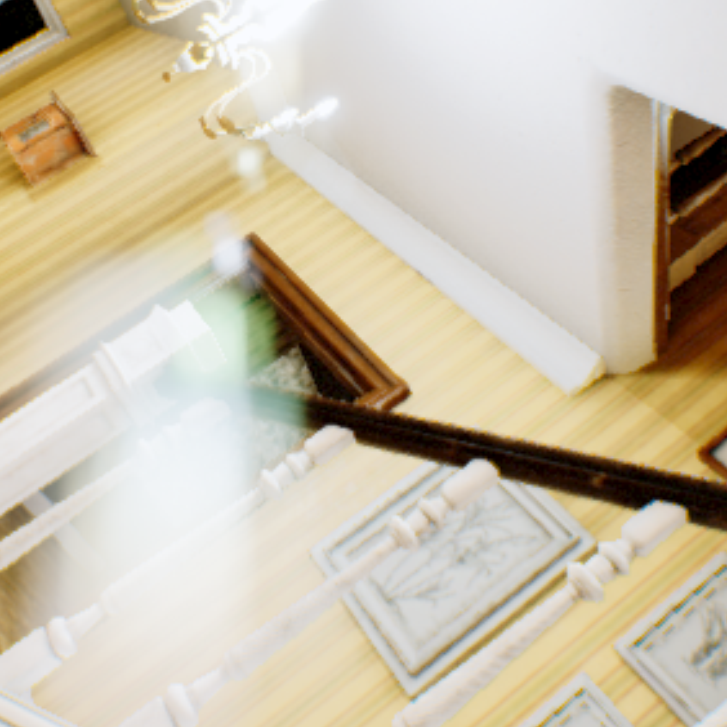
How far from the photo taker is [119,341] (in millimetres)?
2674

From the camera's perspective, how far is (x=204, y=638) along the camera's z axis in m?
3.94

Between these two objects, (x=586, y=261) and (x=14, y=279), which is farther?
(x=14, y=279)

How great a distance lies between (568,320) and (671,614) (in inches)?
52.3

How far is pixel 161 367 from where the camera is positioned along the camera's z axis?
8.54 ft

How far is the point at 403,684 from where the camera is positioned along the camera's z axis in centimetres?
364

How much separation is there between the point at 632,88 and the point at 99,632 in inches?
130

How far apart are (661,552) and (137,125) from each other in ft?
13.0

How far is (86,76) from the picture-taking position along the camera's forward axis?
6.00 metres

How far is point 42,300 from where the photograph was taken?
5520mm

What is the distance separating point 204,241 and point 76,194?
928 millimetres

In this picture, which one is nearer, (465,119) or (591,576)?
(591,576)

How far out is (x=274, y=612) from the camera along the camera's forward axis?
3946 millimetres

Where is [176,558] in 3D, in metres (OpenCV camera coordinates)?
(-0.51, 0.50, 2.27)

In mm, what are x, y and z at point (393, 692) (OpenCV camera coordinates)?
(77, 1260, 3672)

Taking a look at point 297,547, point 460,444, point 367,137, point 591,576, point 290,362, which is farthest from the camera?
point 290,362

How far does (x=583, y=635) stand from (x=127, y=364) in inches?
84.8

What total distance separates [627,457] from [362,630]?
1.40m

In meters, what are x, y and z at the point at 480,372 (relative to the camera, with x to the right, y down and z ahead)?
(0.57, 0.00, 4.47)

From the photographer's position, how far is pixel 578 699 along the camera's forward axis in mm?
3523

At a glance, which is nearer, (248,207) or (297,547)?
(297,547)

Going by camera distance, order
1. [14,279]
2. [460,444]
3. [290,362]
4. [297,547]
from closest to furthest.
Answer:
[460,444], [297,547], [14,279], [290,362]

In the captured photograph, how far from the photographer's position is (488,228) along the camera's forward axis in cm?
432
